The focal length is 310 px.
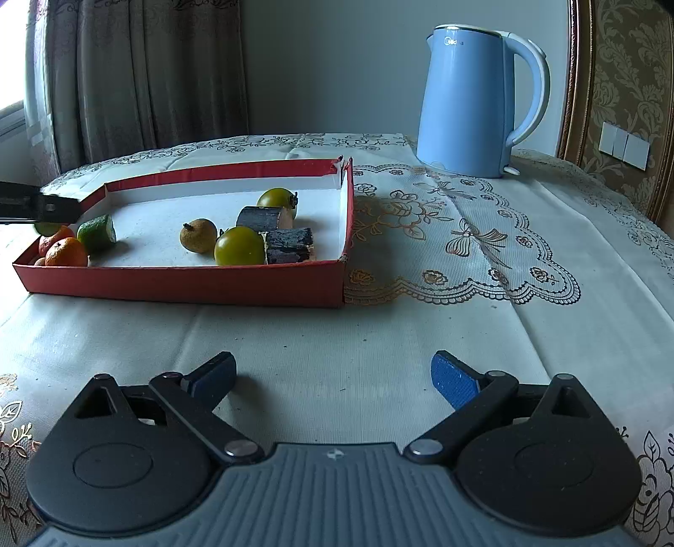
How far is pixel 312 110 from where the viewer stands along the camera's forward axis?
1.12 metres

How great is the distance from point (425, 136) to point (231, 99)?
108.5 cm

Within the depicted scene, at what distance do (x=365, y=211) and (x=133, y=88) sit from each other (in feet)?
3.13

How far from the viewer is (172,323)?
180 mm

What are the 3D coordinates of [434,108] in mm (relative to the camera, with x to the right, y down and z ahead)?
(149, -254, 401)

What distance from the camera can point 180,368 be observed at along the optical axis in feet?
0.50

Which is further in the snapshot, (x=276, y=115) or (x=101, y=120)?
(x=276, y=115)

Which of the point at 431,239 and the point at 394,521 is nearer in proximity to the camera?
the point at 394,521

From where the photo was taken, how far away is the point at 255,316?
18.7cm

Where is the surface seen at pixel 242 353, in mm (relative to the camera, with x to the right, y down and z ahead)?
(-50, 40, 164)

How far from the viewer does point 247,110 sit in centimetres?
121.2

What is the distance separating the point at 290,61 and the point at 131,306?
1221 mm

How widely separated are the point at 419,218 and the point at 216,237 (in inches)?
7.26

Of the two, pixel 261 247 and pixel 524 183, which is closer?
pixel 261 247

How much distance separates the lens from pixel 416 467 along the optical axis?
51 millimetres

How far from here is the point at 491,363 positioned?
155 mm

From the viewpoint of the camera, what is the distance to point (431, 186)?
362 mm
